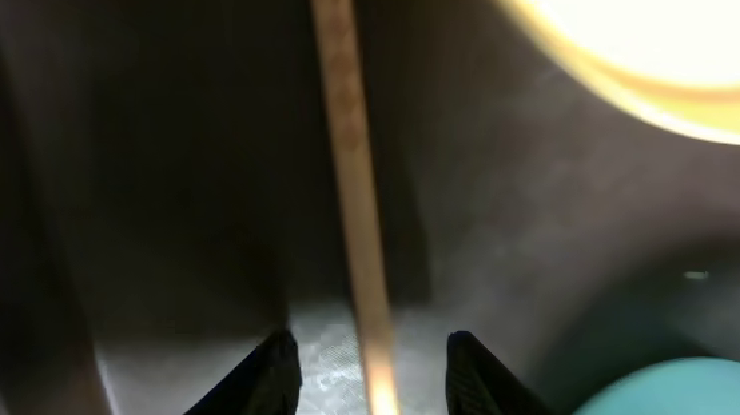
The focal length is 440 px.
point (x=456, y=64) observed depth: 0.092 m
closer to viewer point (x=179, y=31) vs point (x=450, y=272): point (x=179, y=31)
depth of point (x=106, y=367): 0.092 m
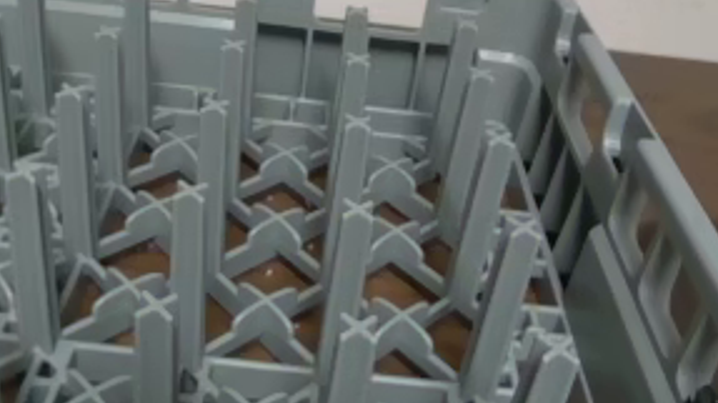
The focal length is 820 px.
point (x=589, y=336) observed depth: 0.317 m
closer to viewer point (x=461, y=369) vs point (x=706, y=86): point (x=461, y=369)
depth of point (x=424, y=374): 0.320 m
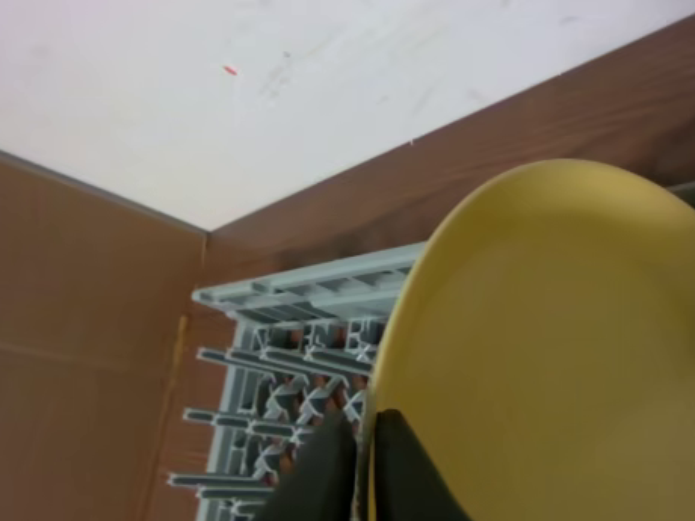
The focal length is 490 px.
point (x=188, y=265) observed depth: 0.742 m
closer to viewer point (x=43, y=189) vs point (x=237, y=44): point (x=237, y=44)
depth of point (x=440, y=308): 0.122 m
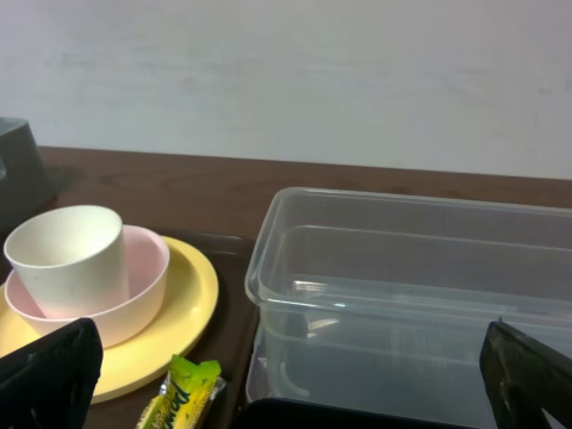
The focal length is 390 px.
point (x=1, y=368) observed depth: 0.069 m
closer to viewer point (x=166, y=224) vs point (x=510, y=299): point (x=510, y=299)
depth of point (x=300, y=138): 0.602 m
